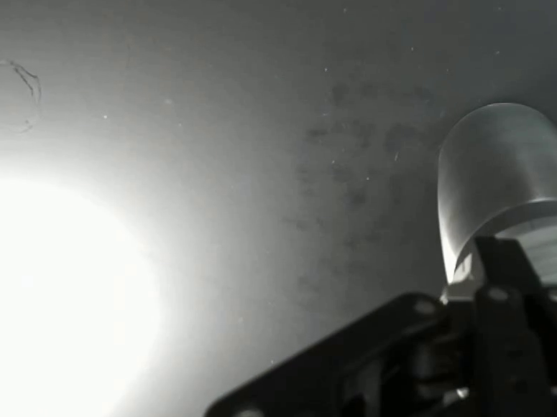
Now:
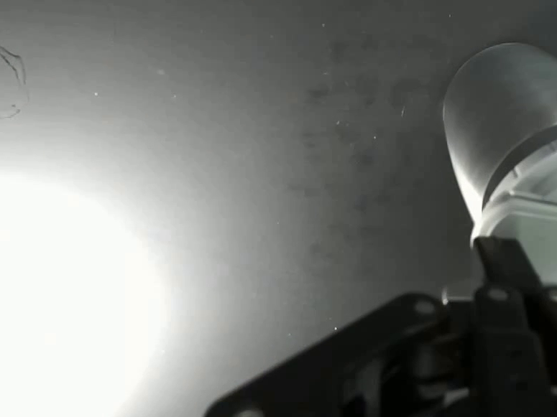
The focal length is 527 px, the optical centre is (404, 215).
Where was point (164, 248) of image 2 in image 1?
[157, 268]
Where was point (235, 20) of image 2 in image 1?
[243, 59]
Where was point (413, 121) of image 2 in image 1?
[406, 166]
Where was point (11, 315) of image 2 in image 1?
[4, 320]
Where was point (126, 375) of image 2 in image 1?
[109, 388]
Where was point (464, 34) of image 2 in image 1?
[460, 88]
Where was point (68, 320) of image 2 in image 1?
[59, 329]
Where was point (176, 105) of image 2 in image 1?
[180, 133]
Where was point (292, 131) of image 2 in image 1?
[289, 166]
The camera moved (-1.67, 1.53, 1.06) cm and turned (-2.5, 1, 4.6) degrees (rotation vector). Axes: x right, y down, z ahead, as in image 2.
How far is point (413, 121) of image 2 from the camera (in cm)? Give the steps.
Match in image 1: (406, 166)
Lens distortion: small
With the camera's turn undone = (406, 166) rotated by (2.5, -1, -4.6) degrees = (392, 143)
Disparity in y = 143 - 121 = 22 px
Pixels from centre = 143 - 215 = -72 px
Depth = (focal length · move down - pixels from centre · move ahead) / disparity = (527 · 1.53 - (-72) · 1.06) / 22 = (806.31 - (-76.32)) / 22 = 882.63 / 22 = 40.1 cm
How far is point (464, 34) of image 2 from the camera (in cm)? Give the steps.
Match in image 1: (460, 88)
Lens distortion: small
With the camera's turn undone = (460, 88) rotated by (2.5, -1, -4.6) degrees = (440, 60)
Disparity in y = 60 - 34 = 26 px
Pixels from centre = 60 - 215 = -155 px
Depth = (focal length · move down - pixels from centre · move ahead) / disparity = (527 · 1.53 - (-155) · 1.06) / 26 = (806.31 - (-164.3)) / 26 = 970.61 / 26 = 37.3 cm
